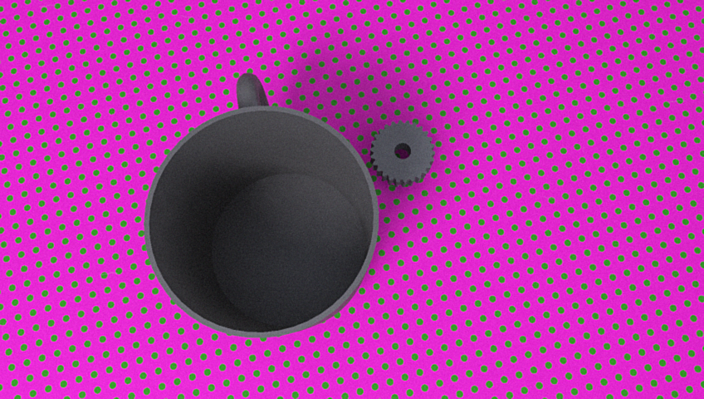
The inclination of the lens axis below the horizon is 79°.
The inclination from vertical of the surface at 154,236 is 1°.
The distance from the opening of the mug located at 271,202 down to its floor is 0.100 metres.
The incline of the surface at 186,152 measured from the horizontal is 89°.
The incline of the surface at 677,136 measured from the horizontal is 0°.
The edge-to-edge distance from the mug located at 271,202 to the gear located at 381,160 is 0.020 metres.
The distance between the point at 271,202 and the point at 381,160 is 0.066 metres.
